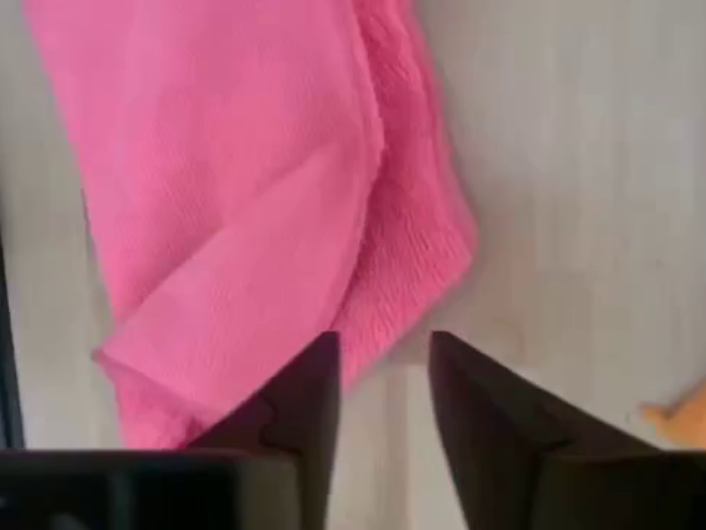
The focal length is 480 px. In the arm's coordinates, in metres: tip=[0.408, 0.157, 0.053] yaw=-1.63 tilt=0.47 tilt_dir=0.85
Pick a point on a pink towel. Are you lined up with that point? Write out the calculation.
Pink towel: pixel (283, 227)
Spot straight below the gripper: (440, 309)
Error right in the image ~ -0.051 m
Error up in the image ~ 0.027 m
Image right, in the arm's axes = (cos(yaw), sin(yaw)) = (cos(-1.63), sin(-1.63)) = (-0.059, -0.998)
Image up, in the arm's axes = (-sin(yaw), cos(yaw)) = (0.998, -0.059)
Move = error right * image right + error up * image up = -0.051 * (-0.059, -0.998) + 0.027 * (0.998, -0.059) = (0.030, 0.049) m
Goal = tip + move = (0.408, 0.157) + (0.030, 0.049) = (0.438, 0.206) m
Distance to move = sqrt(0.030**2 + 0.049**2) = 0.057 m
Lined up (within 0.02 m)? 0.057 >= 0.02, so no
